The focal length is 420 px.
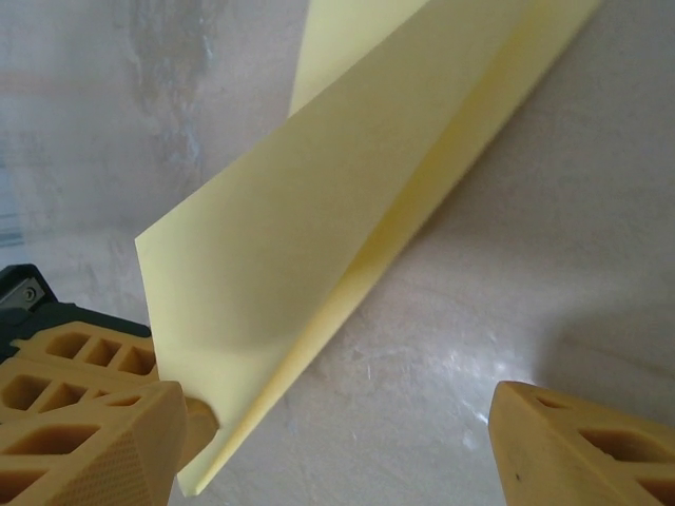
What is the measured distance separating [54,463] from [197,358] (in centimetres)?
5.4

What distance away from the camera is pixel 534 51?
81 millimetres

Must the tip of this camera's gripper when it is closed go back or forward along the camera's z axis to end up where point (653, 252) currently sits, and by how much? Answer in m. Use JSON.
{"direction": "back", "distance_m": 0.017}

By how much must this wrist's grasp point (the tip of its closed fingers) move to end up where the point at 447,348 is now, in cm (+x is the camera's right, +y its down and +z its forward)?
(3.0, -0.7, 2.0)

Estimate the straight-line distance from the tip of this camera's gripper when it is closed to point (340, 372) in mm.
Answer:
55

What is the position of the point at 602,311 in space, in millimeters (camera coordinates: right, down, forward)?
(55, 13, 85)

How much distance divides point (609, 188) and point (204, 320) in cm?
9.5

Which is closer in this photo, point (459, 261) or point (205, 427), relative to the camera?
point (459, 261)

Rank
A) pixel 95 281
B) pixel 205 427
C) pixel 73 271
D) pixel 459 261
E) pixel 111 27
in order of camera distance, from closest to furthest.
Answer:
pixel 459 261 → pixel 205 427 → pixel 111 27 → pixel 95 281 → pixel 73 271

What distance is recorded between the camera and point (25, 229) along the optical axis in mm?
561

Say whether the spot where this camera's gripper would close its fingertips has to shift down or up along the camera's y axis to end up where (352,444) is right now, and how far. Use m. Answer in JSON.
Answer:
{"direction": "down", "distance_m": 0.037}

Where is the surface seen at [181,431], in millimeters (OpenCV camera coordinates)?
(-35, 41, 94)

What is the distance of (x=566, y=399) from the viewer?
8.1cm

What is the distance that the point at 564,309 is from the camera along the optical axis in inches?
3.55

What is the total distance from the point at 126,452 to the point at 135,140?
207 mm

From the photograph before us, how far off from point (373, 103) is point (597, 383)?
76 millimetres

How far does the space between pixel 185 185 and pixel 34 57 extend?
0.269 meters

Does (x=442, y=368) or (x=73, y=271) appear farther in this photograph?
(x=73, y=271)

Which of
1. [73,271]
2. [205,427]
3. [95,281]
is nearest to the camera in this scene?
[205,427]

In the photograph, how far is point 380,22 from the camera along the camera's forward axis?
108mm

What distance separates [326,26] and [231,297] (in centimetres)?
8.3

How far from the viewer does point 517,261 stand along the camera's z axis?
0.096 meters

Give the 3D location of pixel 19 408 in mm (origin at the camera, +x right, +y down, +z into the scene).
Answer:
(-91, 46, 119)

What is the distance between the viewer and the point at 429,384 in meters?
0.121

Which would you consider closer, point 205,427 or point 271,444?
point 205,427

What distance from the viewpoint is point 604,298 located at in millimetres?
84

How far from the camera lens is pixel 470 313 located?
0.107m
